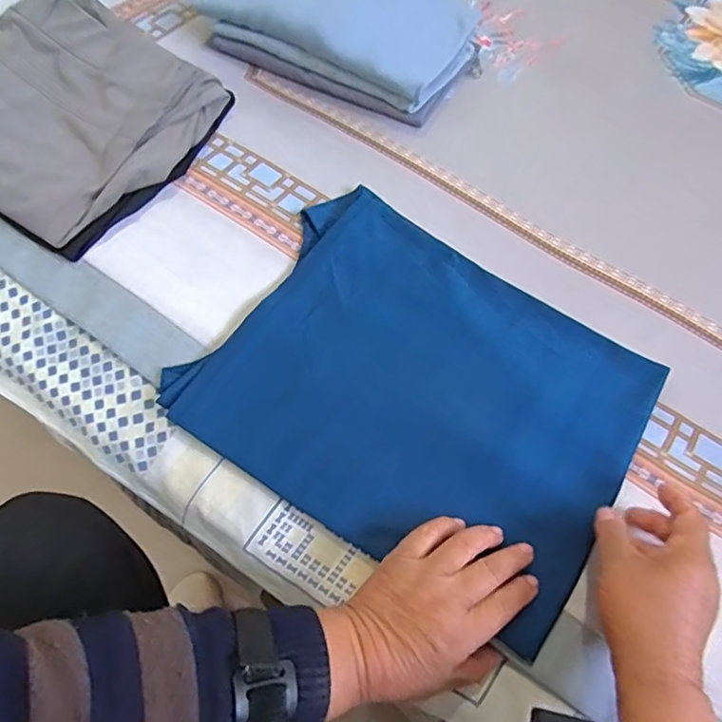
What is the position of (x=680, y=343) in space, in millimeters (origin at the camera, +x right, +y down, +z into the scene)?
(284, -16, 499)

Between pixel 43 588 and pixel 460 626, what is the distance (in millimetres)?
271

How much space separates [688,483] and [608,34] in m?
0.596

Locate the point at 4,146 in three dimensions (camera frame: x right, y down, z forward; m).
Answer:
(-0.318, -0.191, 0.500)

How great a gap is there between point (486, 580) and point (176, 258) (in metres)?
0.361

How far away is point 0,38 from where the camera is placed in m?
0.558

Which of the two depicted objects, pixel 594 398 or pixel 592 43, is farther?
pixel 592 43

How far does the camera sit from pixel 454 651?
13.38 inches

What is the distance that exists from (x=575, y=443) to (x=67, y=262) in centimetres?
44.8

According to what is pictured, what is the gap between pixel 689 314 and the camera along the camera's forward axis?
20.34 inches

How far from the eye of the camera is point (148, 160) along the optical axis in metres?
0.518

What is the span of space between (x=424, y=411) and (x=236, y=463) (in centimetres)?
15.3

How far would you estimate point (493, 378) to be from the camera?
0.457 m

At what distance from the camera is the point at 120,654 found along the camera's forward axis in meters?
0.282

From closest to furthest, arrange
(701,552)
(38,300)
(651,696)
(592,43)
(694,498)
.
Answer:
(651,696) → (701,552) → (694,498) → (38,300) → (592,43)

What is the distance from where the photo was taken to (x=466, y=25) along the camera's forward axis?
2.073 ft

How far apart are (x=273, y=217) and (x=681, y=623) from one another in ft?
1.427

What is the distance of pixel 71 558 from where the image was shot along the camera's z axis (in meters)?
0.381

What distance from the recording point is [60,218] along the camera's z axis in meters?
0.482

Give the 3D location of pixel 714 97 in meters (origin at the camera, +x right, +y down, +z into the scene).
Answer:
(0.435, -0.324, 0.691)

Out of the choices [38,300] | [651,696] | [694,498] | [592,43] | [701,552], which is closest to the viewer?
[651,696]

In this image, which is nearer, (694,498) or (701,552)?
(701,552)
